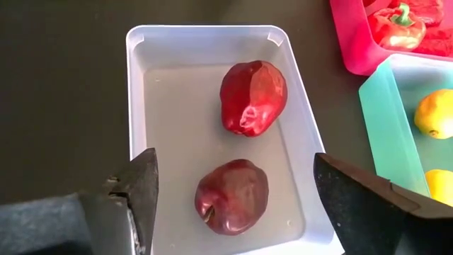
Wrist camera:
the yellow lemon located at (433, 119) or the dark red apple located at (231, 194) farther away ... the yellow lemon
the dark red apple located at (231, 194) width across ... 76mm
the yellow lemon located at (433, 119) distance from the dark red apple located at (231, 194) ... 314mm
